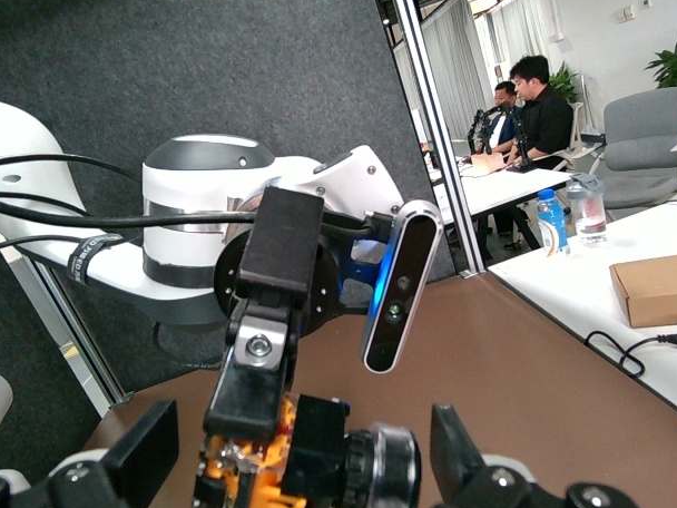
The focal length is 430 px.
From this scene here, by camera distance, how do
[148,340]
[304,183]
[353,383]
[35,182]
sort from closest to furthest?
1. [304,183]
2. [35,182]
3. [353,383]
4. [148,340]

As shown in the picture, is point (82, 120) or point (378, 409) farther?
point (82, 120)

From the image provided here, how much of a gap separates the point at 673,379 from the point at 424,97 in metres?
0.86

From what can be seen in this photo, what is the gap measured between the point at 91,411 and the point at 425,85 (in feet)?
4.43

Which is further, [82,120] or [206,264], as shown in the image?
[82,120]

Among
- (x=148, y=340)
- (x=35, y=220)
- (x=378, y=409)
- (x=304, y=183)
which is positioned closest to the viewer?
(x=304, y=183)

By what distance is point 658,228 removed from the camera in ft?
3.90

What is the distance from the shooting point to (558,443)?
656 mm

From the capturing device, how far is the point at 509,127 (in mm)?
2642

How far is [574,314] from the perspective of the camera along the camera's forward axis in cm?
95.4

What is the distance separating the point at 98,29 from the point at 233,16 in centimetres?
35.1

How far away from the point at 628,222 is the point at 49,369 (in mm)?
1729

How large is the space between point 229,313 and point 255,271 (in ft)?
0.35

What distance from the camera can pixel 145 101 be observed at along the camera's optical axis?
1.18 metres

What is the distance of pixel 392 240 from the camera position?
251mm

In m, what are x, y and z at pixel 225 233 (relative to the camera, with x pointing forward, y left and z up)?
(0.308, 0.081, 0.015)

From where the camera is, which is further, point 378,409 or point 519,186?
point 519,186

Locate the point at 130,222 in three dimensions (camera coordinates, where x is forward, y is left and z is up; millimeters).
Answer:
(289, 140, 21)

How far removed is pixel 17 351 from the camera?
1099 mm

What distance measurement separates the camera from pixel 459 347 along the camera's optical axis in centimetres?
98.7

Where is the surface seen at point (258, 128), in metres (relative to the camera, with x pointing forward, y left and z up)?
(1.242, 0.230, 0.361)

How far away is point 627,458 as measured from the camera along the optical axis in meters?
0.60

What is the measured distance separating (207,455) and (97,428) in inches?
51.29
